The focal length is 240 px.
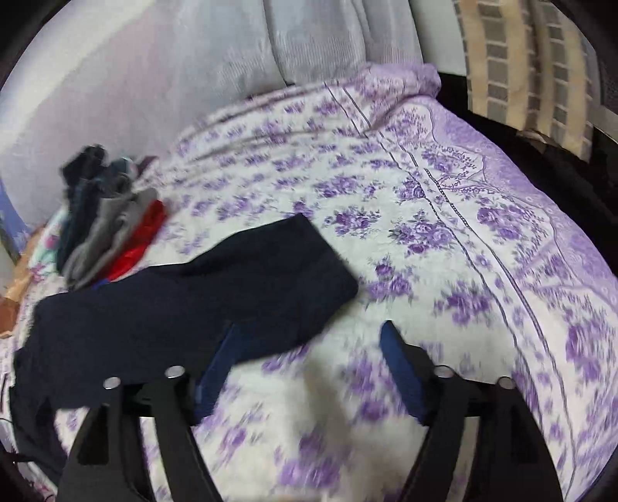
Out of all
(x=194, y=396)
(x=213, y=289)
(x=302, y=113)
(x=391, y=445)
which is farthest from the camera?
(x=302, y=113)

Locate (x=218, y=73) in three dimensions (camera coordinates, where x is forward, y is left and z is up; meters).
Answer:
(0.465, 0.256, 0.530)

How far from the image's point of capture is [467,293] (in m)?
0.17

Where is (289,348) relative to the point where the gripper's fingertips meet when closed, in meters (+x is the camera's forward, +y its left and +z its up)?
(0.048, 0.018, -0.029)

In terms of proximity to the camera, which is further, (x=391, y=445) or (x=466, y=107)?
(x=466, y=107)

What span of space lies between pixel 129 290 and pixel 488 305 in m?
0.39

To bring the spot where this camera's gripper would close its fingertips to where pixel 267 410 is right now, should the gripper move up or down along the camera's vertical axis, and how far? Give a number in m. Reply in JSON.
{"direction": "down", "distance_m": 0.068}

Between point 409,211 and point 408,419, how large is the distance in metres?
0.23

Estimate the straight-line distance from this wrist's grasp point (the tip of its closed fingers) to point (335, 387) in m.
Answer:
0.06

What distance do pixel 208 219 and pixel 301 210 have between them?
149 millimetres

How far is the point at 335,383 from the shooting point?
0.15m

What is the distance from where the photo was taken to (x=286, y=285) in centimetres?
21.3

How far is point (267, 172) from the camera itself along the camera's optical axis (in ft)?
1.32

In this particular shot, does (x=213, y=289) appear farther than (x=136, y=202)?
No

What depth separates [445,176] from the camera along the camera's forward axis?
304 mm

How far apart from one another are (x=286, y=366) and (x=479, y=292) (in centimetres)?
17.6

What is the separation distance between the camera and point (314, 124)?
1.603 ft

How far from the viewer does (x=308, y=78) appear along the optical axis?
51.0 cm

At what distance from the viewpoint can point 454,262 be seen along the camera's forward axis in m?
0.20

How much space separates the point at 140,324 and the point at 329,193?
288 mm

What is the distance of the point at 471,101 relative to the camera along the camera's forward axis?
311 mm

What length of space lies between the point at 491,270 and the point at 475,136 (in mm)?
363

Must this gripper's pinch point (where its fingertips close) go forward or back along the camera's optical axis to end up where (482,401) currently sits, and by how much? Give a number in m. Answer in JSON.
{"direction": "back", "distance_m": 0.074}

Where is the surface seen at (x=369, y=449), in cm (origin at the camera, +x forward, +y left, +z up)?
(11.3, -3.7, -11.7)

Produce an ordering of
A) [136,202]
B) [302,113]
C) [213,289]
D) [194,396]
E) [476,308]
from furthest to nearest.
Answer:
[302,113]
[136,202]
[213,289]
[476,308]
[194,396]

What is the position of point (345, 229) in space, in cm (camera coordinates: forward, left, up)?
(26.3, -3.9, 3.8)

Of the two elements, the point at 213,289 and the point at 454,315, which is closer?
the point at 454,315
